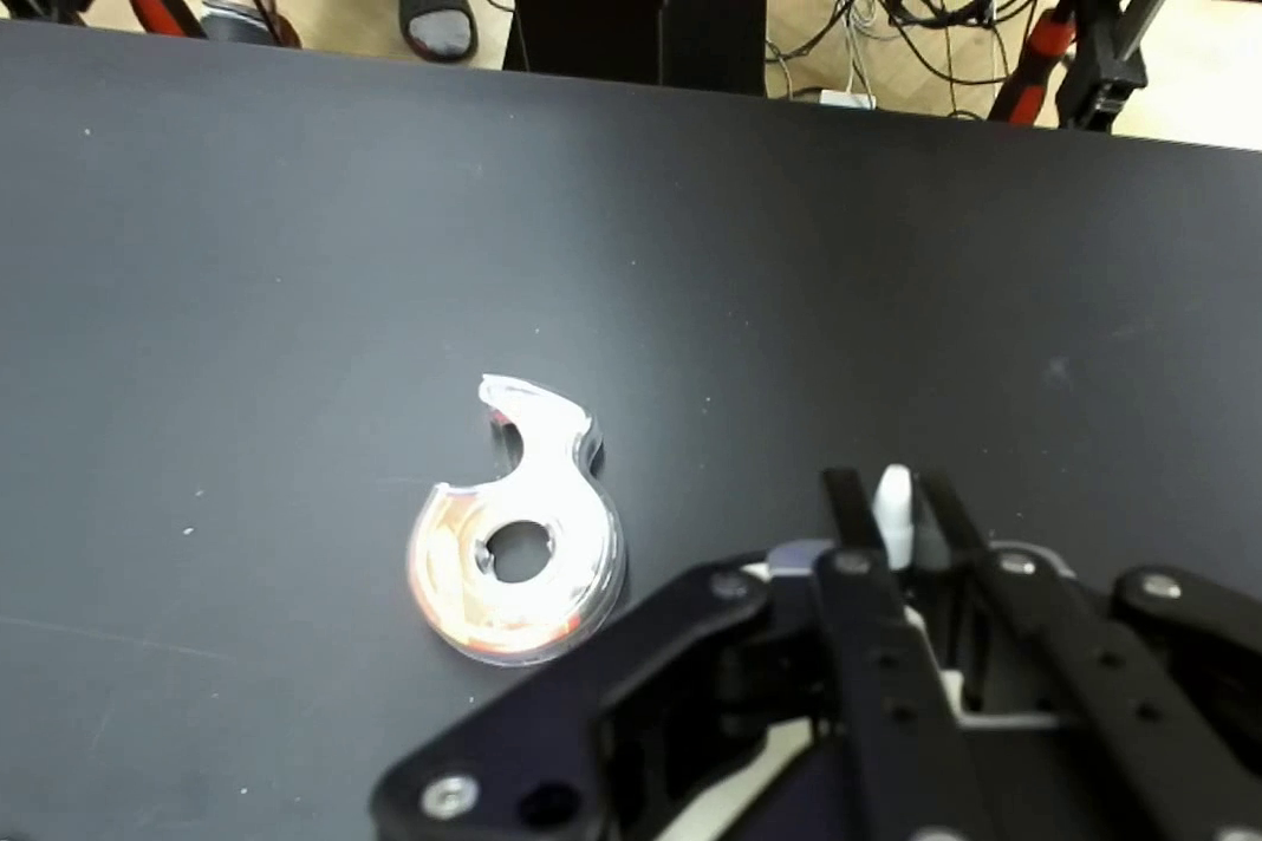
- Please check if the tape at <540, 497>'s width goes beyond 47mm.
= yes
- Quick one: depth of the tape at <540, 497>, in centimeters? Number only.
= 27.9
